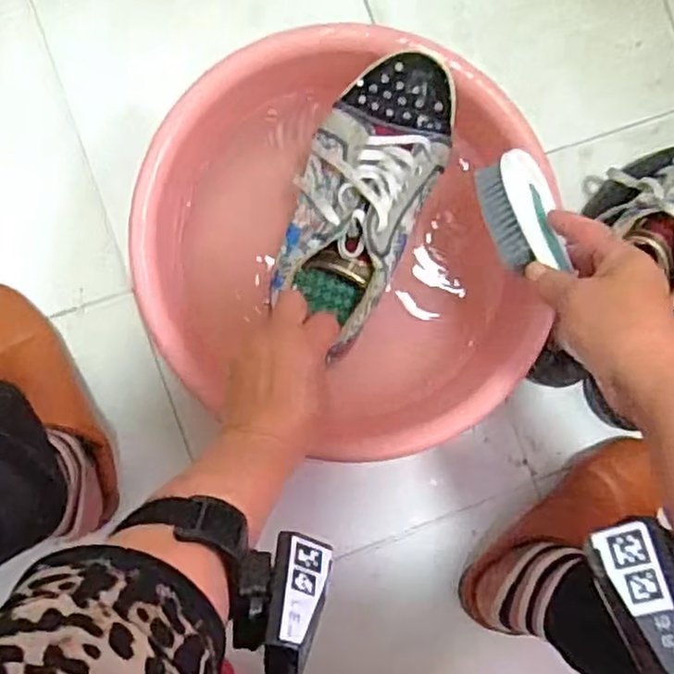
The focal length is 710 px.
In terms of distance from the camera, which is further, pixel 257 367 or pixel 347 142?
pixel 347 142

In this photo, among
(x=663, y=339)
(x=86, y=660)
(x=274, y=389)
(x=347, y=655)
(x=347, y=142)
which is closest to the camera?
(x=86, y=660)

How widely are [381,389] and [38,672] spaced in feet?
1.488

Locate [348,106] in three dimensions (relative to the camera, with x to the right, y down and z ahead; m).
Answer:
(0.009, -0.180, 0.553)

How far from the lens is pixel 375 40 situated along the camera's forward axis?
57.8cm

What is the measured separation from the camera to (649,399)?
343 millimetres

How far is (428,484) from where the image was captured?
69.1cm

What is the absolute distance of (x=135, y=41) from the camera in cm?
68.5

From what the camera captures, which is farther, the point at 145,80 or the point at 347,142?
the point at 145,80

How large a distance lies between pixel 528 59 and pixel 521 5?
0.056m

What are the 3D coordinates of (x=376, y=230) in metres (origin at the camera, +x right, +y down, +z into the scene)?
(0.027, -0.074, 0.495)

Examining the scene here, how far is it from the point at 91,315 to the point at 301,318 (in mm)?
269

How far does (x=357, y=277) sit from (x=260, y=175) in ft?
0.677

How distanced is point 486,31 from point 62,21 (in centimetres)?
41.2

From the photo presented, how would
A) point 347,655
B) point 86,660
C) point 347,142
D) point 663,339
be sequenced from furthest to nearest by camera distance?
point 347,655 > point 347,142 > point 663,339 > point 86,660

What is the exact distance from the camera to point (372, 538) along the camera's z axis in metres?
0.683

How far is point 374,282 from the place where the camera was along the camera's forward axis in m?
0.508

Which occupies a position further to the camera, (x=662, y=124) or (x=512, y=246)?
(x=662, y=124)

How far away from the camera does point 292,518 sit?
66.7 centimetres

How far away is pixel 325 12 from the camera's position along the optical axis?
0.706 m

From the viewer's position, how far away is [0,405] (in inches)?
18.19

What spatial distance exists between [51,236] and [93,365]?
12.5 centimetres

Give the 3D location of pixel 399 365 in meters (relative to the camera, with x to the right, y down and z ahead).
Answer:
(0.058, 0.026, 0.660)
